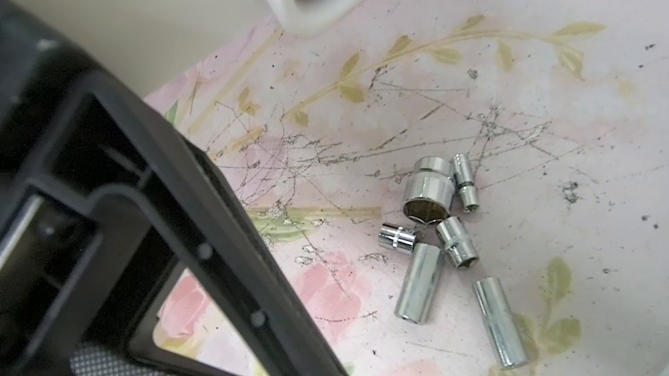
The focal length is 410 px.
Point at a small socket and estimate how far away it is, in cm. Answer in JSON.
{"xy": [452, 233], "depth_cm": 25.9}
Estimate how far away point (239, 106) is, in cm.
40.7
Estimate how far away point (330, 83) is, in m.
0.363
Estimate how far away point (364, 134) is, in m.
0.331
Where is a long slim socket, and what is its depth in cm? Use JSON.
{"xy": [488, 289], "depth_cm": 23.9}
